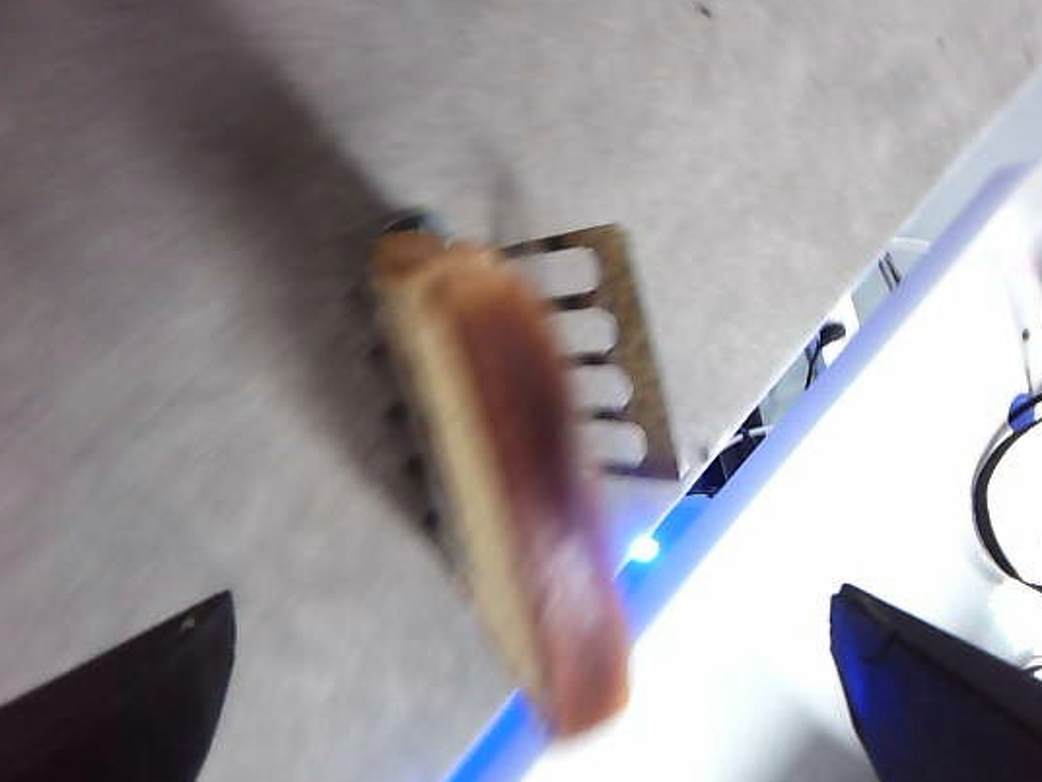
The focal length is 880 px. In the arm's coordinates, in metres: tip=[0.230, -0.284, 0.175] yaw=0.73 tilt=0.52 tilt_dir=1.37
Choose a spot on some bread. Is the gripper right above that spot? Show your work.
Bread: at (502, 497)
Spot straight below the gripper: (316, 509)
Error right in the picture ≈ 0.018 m
Error up in the picture ≈ 0.014 m
Picture right, in the arm's axes = (cos(yaw), sin(yaw)) = (cos(0.73), sin(0.73)) = (0.745, 0.667)
Picture up, in the arm's axes = (-sin(yaw), cos(yaw)) = (-0.667, 0.745)
Move = error right × picture right + error up × picture up = 0.018 × (0.745, 0.667) + 0.014 × (-0.667, 0.745) = (0.004, 0.022) m
Target = tip + move = (0.230, -0.284) + (0.004, 0.022) = (0.234, -0.262) m
Distance to move = √(0.004² + 0.022²) = 0.022 m
Lined up (within 0.02 m)? 0.022 ≥ 0.02, so no
